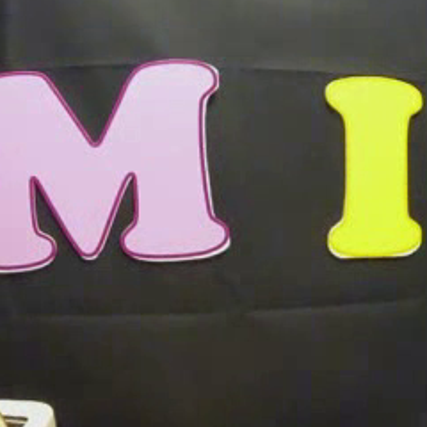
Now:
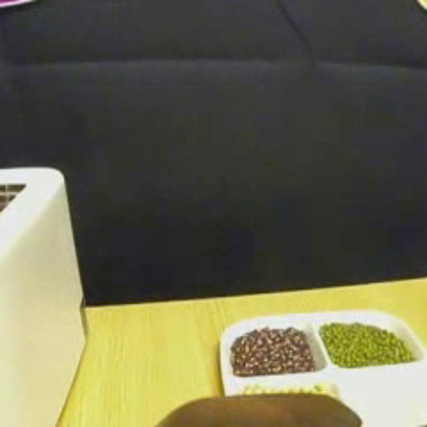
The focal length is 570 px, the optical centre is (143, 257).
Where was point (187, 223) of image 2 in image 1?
[146, 424]
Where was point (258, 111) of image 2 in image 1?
[199, 345]
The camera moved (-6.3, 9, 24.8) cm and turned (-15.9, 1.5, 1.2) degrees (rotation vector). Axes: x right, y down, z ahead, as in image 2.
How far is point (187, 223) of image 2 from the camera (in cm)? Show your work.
Same point in image 1: (146, 424)
Lens distortion: too large to triangulate
Depth ≈ 62.0 cm
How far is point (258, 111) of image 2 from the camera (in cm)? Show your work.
Same point in image 1: (199, 345)
Lens distortion: too large to triangulate
Depth ≈ 57.9 cm
